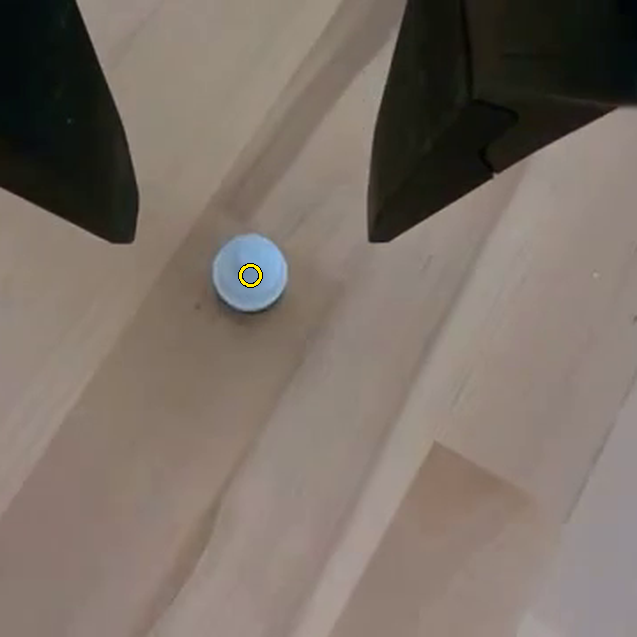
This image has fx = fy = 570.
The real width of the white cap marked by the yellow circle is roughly 2 centimetres.
